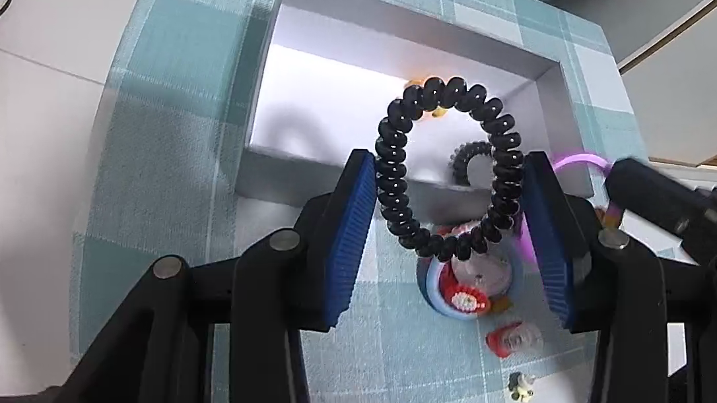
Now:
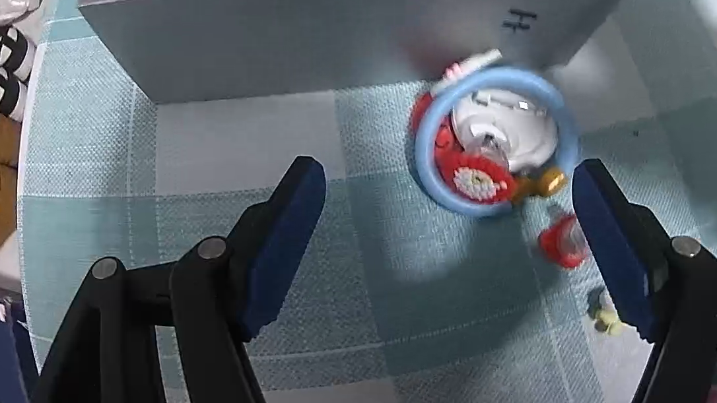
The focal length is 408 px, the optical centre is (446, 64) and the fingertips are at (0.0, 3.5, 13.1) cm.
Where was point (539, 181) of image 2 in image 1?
[497, 304]
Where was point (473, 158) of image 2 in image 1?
[465, 287]
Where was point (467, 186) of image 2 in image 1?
[458, 303]
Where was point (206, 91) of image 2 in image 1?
[279, 198]
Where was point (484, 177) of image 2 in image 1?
[472, 299]
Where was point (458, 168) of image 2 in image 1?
[456, 292]
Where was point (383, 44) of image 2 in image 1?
[418, 207]
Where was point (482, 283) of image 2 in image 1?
[451, 360]
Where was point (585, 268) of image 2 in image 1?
[511, 359]
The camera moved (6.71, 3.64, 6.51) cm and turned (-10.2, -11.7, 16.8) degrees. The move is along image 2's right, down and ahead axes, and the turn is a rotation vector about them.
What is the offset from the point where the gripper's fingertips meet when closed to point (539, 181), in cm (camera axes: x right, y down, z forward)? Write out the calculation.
Same point in image 1: (497, 304)
Lens distortion: too large to triangulate
Depth by eye ≈ 13.7 cm
Right of the camera ≈ 3.3 cm
Down from the camera ≈ 4.1 cm
From the fingertips = (right, down, depth) - fingertips = (3.3, 4.1, 13.7) - (0.0, 3.5, 13.1) = (3.3, 0.6, 0.6) cm
Between the fingers? maybe
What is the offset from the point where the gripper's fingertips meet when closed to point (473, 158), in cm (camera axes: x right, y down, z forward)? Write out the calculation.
Same point in image 1: (465, 287)
Lens distortion: too large to triangulate
Depth by eye ≈ 11.9 cm
Right of the camera = (x - centre x) * depth / focal length = (473 - 446) * 11.9 / 408 = 0.8 cm
Down from the camera = (y - centre y) * depth / focal length = (158 - 64) * 11.9 / 408 = 2.7 cm
From the fingertips = (right, down, depth) - fingertips = (0.8, 2.7, 11.9) - (0.0, 3.5, 13.1) = (0.8, -0.8, -1.2) cm
Between the fingers? yes
